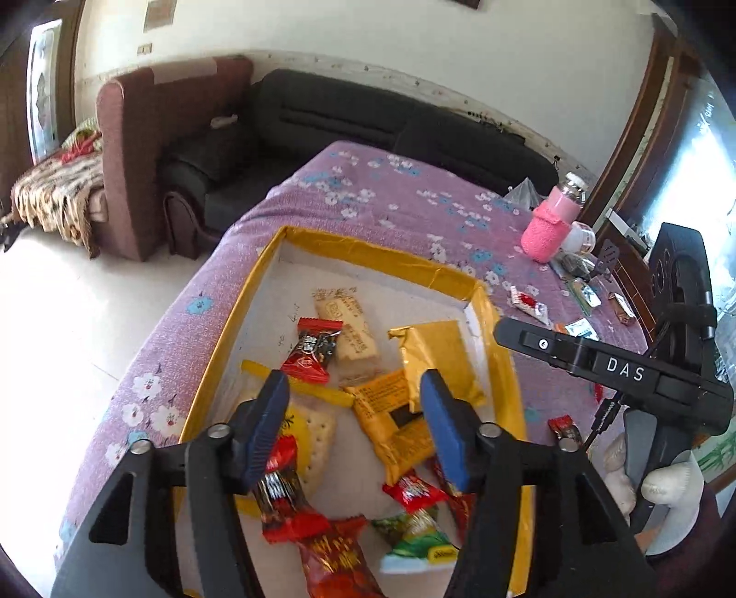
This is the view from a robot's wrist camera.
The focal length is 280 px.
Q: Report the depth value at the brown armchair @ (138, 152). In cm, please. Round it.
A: 75cm
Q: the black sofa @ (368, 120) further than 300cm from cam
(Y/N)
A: N
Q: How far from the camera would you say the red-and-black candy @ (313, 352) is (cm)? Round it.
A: 20cm
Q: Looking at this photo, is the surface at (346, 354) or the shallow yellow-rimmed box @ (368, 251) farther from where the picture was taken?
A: the shallow yellow-rimmed box @ (368, 251)
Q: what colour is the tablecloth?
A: the tablecloth is purple with white and blue flowers.
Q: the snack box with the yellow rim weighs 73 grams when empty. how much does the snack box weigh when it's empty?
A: it weighs 73 grams when empty.
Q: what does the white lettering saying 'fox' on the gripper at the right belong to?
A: it actually says 'das', on the black gripper.
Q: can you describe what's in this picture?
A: a gripper is held over a shallow box of wrapped snacks on a table with a floral cloth, with sofas behind it and another gripper held by a gloved hand on the right.
